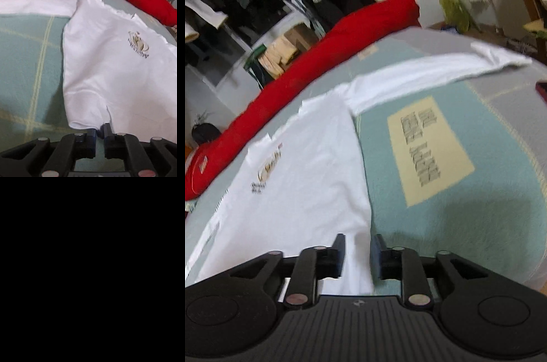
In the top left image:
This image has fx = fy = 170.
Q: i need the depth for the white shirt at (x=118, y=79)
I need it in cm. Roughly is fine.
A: Somewhere near 28 centimetres.
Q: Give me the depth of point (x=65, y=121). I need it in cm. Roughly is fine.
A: That's 19 centimetres.
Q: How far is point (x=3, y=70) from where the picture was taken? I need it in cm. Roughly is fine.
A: Point (x=3, y=70) sits about 19 centimetres away.
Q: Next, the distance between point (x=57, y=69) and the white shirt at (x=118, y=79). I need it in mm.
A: approx 105 millimetres
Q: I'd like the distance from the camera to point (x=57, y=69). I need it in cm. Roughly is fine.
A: The camera is 23 centimetres from point (x=57, y=69).
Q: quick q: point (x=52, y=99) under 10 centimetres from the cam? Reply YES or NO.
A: NO
